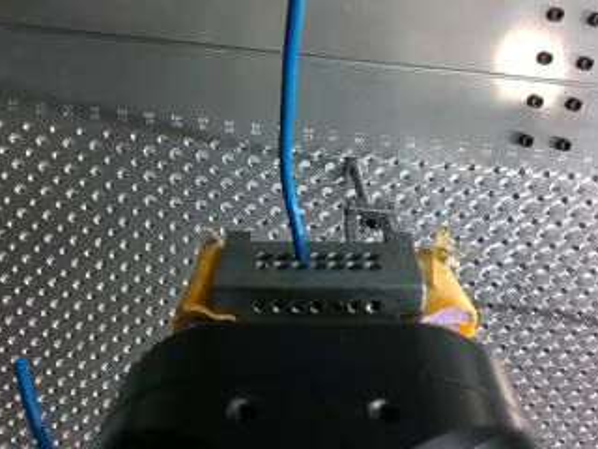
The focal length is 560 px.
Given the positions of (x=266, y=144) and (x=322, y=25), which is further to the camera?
(x=266, y=144)

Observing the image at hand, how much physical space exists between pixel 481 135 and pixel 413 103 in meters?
0.059

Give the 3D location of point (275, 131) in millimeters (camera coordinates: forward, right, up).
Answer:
(430, -18, 71)

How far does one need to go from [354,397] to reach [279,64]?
0.367 metres

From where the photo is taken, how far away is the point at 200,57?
41.1 cm

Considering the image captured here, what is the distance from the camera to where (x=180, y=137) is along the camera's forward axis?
0.432m

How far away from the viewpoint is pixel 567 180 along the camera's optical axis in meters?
0.440

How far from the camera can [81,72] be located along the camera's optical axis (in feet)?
1.366

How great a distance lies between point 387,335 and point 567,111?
400mm

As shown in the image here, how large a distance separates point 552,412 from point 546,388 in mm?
29

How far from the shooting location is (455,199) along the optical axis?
1.468 feet

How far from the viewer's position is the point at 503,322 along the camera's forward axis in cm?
48.7

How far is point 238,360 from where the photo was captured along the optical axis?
80 millimetres

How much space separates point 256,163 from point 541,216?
0.234m

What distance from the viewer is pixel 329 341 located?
0.083 meters

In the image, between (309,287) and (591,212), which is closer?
(309,287)

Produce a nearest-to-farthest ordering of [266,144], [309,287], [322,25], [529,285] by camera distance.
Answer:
1. [309,287]
2. [322,25]
3. [266,144]
4. [529,285]

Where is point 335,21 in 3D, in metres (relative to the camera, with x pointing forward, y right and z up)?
(0.401, 0.026, 0.145)

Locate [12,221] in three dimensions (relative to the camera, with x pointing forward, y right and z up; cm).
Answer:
(45.9, -23.0, 0.2)

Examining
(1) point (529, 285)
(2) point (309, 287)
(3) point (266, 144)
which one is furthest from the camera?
(1) point (529, 285)

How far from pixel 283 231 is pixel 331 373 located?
0.383 metres

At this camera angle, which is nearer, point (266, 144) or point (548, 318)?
point (266, 144)

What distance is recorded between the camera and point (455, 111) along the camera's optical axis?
422 millimetres
